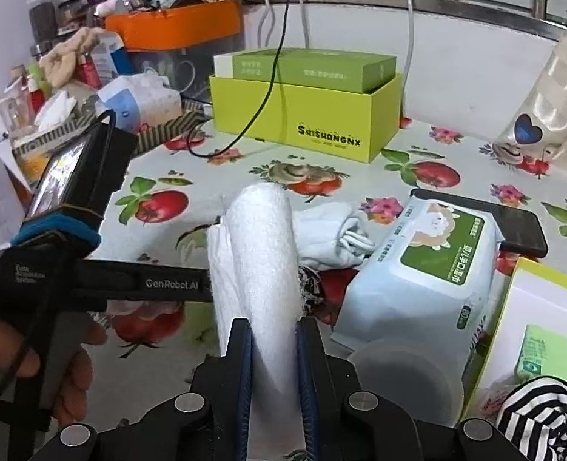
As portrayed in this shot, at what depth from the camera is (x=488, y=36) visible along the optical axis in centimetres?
44.1

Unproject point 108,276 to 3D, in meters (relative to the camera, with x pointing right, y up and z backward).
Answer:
(-0.085, -0.022, -0.166)

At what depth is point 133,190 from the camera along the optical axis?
1.530 ft

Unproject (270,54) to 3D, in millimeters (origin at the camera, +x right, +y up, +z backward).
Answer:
(-17, 249, -489)

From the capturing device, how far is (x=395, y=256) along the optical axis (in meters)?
0.250

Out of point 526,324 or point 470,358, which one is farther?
point 526,324

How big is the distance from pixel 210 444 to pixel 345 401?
0.032m

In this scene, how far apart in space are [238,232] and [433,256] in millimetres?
160

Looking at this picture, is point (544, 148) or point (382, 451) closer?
point (382, 451)

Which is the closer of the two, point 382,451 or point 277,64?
point 382,451

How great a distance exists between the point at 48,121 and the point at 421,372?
79.6 cm

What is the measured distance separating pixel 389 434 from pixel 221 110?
1.876 ft

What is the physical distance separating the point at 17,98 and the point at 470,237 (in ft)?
2.971

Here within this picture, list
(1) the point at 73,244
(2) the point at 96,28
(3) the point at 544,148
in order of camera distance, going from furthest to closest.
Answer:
(2) the point at 96,28
(3) the point at 544,148
(1) the point at 73,244

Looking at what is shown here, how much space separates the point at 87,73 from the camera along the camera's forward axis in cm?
74.0

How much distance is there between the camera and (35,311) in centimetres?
14.3

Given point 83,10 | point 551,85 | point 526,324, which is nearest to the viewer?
point 526,324

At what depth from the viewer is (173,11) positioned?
0.560 meters

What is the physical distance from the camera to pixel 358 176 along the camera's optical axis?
462 mm

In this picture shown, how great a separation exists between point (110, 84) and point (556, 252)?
0.724 meters

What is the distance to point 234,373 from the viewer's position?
90 mm

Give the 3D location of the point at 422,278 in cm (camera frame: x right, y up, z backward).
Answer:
(9.1, -3.1, -23.2)

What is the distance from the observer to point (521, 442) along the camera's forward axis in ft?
0.470
